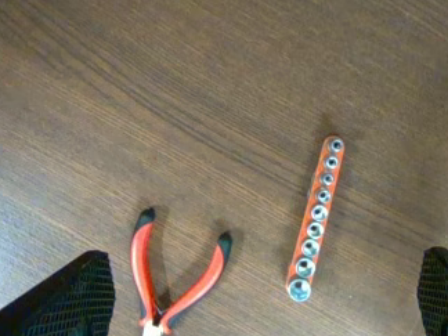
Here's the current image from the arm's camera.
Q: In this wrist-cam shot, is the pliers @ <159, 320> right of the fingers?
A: nope
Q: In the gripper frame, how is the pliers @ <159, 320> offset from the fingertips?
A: left by 8.0 cm; down by 20.6 cm; forward by 15.6 cm
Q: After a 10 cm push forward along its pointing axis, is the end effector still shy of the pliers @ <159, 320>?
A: yep
